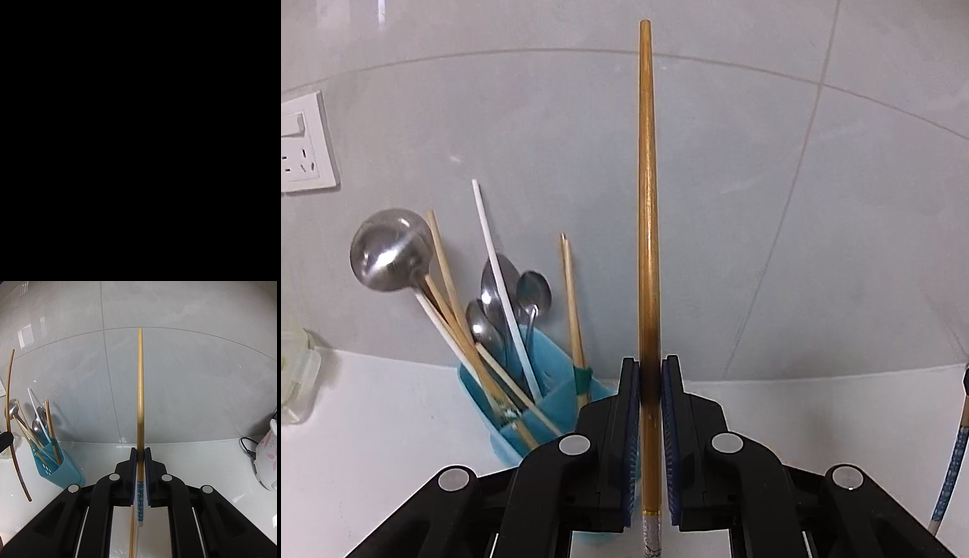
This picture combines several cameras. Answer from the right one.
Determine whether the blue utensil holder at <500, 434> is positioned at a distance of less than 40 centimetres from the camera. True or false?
true

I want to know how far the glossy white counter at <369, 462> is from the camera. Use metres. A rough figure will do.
around 0.31 metres

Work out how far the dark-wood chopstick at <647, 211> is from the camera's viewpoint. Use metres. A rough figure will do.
around 0.13 metres

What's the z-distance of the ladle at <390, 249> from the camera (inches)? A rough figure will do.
around 9 inches

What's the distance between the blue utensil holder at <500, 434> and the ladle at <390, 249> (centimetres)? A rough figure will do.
around 15 centimetres

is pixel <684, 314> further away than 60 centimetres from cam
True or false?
false

